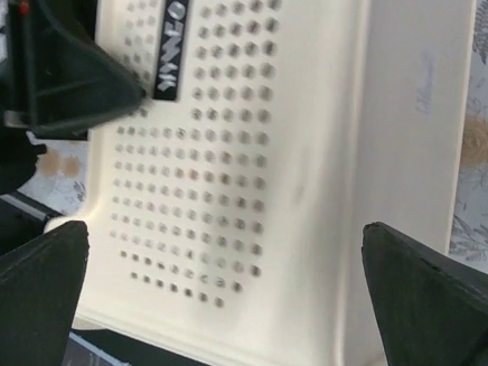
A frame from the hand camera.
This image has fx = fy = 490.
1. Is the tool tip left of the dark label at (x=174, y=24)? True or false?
False
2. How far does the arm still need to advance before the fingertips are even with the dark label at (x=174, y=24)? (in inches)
Approx. 4.9 inches
